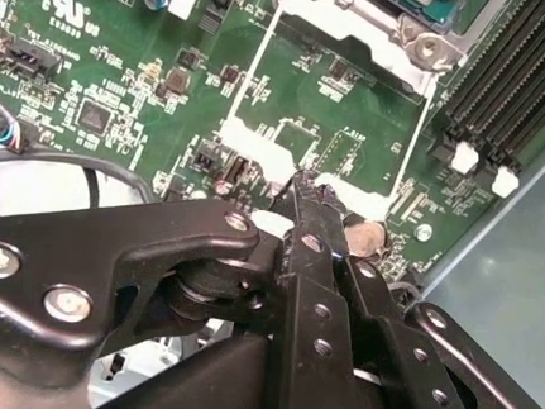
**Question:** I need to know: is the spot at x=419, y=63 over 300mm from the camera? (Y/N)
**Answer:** N

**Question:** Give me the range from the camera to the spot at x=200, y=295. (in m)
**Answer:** Around 0.109m

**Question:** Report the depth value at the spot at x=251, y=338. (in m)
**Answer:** Around 0.085m

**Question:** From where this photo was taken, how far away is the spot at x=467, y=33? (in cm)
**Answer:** Around 18.0cm

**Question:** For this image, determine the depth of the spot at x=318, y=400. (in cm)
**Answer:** Around 6.9cm

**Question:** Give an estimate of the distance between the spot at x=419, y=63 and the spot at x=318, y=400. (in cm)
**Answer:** Around 14.5cm

